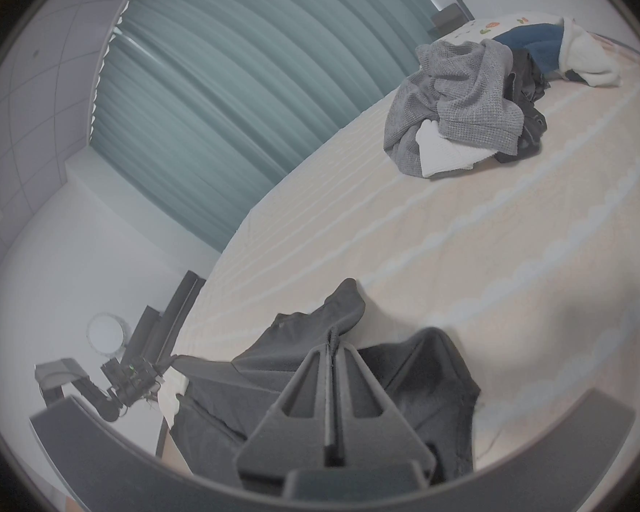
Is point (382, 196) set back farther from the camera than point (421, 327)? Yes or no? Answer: Yes
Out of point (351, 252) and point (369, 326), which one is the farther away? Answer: Point (351, 252)
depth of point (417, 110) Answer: About 21.1 cm
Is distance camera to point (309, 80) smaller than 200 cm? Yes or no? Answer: Yes
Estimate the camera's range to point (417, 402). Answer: About 9.3 cm
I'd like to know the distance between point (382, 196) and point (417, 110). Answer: About 14.5 cm
